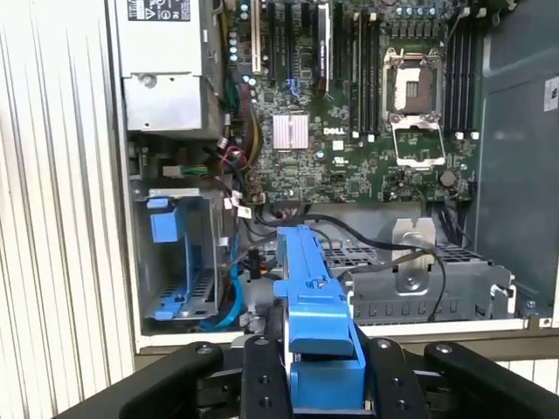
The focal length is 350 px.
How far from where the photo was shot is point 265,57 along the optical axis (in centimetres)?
42.3

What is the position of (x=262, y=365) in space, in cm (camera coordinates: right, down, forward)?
(-0.5, 4.2, 9.6)

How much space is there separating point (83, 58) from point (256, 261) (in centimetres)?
22.0

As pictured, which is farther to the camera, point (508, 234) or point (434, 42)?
point (434, 42)

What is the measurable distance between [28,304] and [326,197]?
340 millimetres

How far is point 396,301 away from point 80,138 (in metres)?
0.357

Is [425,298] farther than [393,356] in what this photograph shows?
Yes

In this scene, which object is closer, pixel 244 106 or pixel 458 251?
pixel 244 106

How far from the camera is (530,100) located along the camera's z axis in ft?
1.195

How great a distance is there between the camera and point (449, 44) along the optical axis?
43.7 cm

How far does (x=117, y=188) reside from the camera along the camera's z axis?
0.971 feet

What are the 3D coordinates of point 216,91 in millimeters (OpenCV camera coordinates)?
(-65, -127, 355)

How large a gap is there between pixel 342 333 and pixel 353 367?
1.0cm

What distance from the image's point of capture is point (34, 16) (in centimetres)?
28.0

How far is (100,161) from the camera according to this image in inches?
11.54

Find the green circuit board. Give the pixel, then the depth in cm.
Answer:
[349, 132], 44.8 cm

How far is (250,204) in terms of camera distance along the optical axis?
45.9cm

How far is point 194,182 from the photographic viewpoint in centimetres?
37.3
